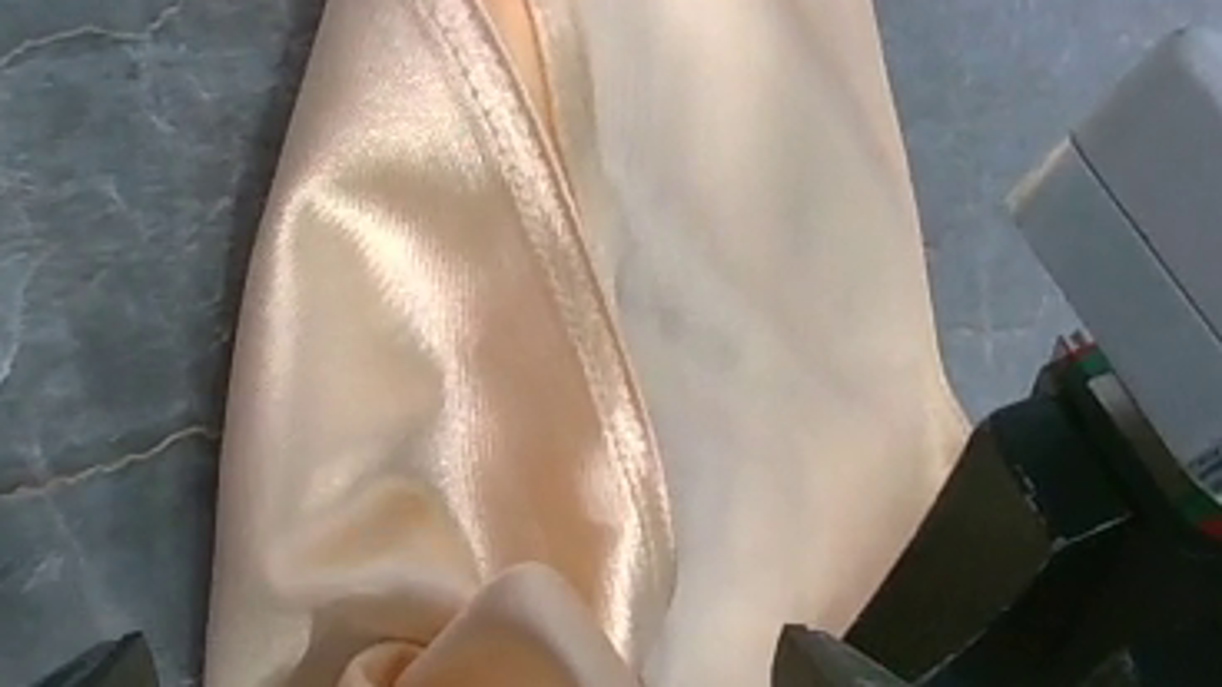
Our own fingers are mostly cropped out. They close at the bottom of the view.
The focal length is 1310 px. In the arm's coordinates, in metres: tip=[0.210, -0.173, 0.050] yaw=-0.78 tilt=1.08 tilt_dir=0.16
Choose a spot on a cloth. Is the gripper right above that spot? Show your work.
Cloth: pixel (596, 409)
Going straight down, the gripper lands at: (258, 631)
Error right in the image ≈ 0.058 m
Error up in the image ≈ 0.029 m
Image right, in the arm's axes = (cos(yaw), sin(yaw)) = (cos(-0.78), sin(-0.78)) = (0.711, -0.703)
Image up, in the arm's axes = (-sin(yaw), cos(yaw)) = (0.703, 0.711)
Move = error right × image right + error up × image up = 0.058 × (0.711, -0.703) + 0.029 × (0.703, 0.711) = (0.062, -0.020) m
New position = tip + move = (0.210, -0.173) + (0.062, -0.020) = (0.272, -0.193) m
Distance to move = √(0.062² + (-0.020)²) = 0.065 m
Lined up (within 0.02 m)? 0.065 ≥ 0.02, so no
